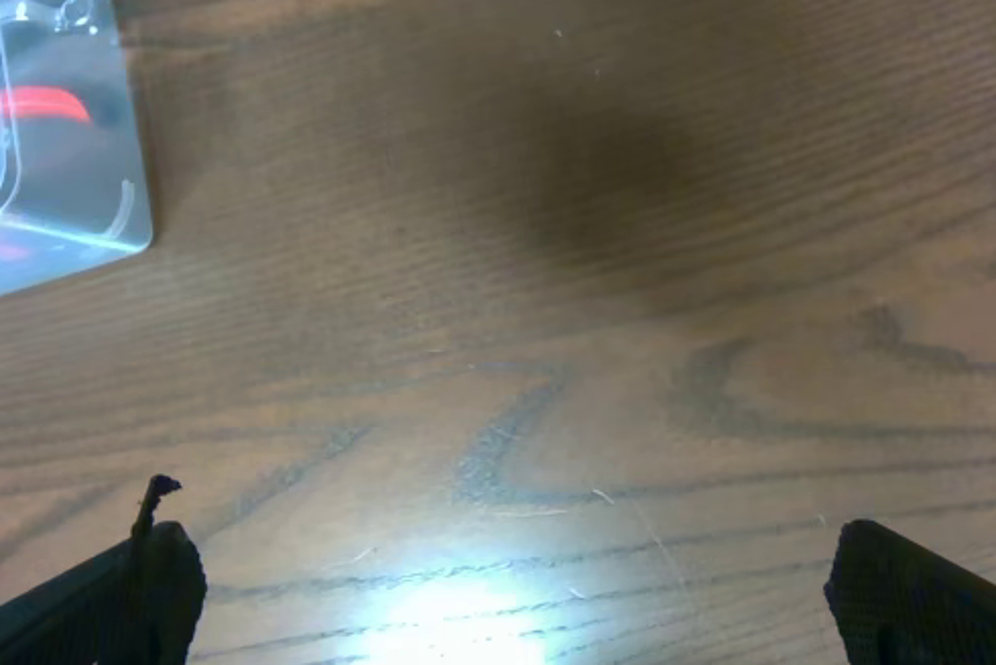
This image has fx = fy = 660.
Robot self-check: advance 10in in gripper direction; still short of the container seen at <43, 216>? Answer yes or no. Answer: no
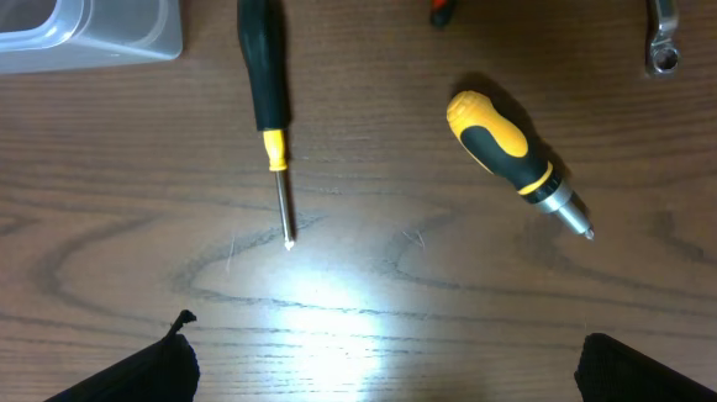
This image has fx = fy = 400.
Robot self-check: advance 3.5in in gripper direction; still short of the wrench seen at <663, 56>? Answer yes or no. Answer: yes
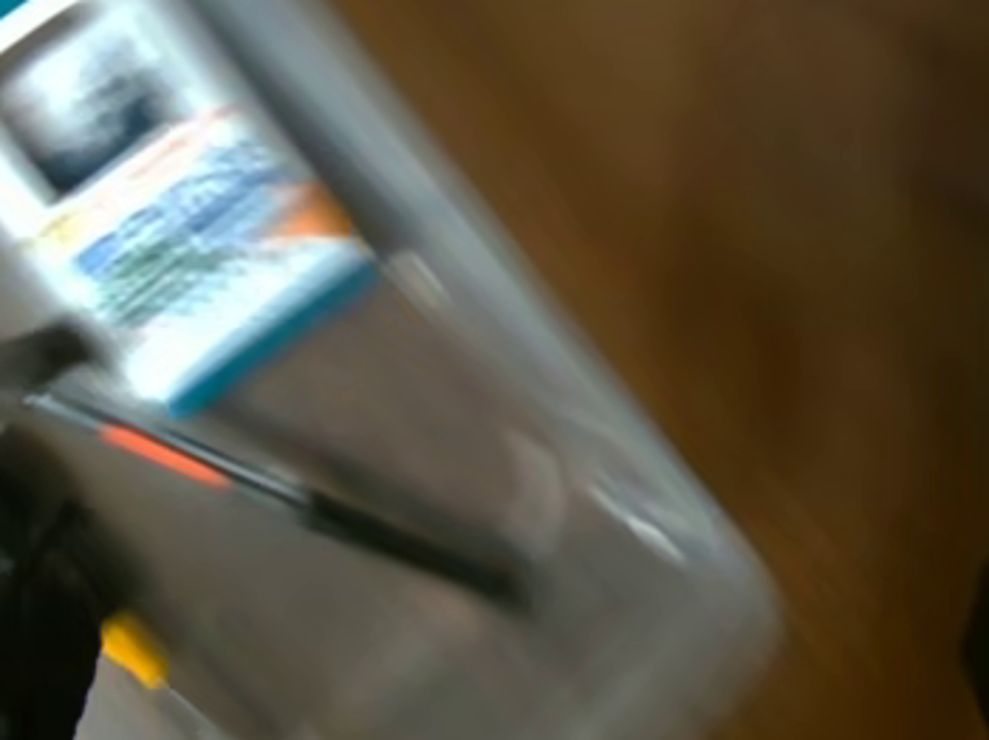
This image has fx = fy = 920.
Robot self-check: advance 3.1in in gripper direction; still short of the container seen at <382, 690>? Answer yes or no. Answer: yes
